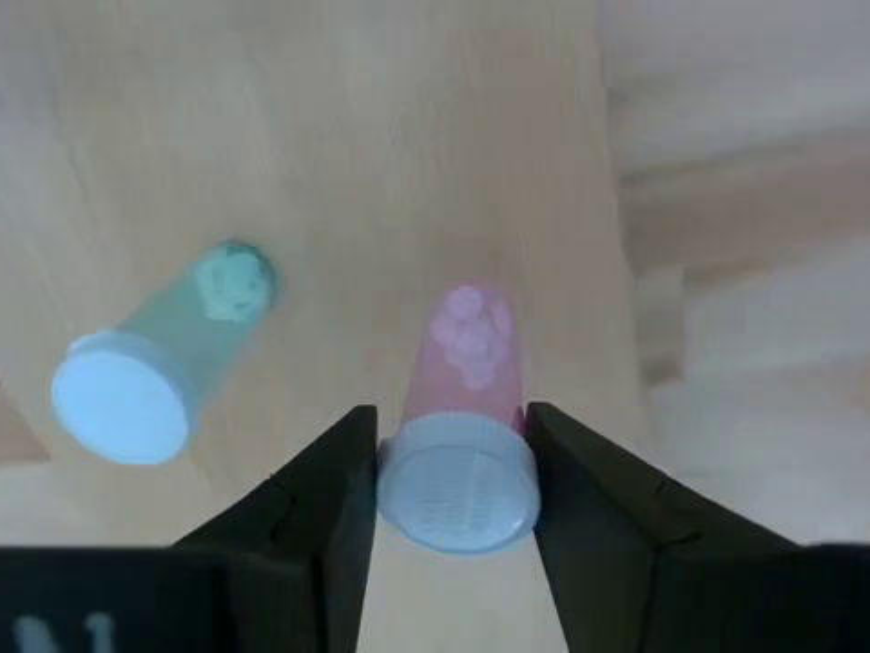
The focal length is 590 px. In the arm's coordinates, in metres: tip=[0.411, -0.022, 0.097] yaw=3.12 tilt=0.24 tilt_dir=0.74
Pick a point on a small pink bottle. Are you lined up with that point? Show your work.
Small pink bottle: pixel (455, 479)
Where the gripper would land: (447, 428)
Offset right in the image ≈ 0.003 m
Offset up in the image ≈ 0.008 m, ignoring height (the point only appears below the landing spot because of the viewpoint)
Image right, in the arm's axes = (cos(yaw), sin(yaw)) = (cos(3.12), sin(3.12)) = (-1.000, 0.022)
Image up, in the arm's axes = (-sin(yaw), cos(yaw)) = (-0.022, -1.000)
Move = offset right * image right + offset up * image up = 0.003 * (-1.000, 0.022) + 0.008 * (-0.022, -1.000) = (-0.003, -0.008) m
Goal = tip + move = (0.411, -0.022) + (-0.003, -0.008) = (0.408, -0.030) m
Distance to move = sqrt((-0.003)^2 + (-0.008)^2) = 0.009 m
Lined up (within 0.02 m)? 0.009 < 0.02, so yes
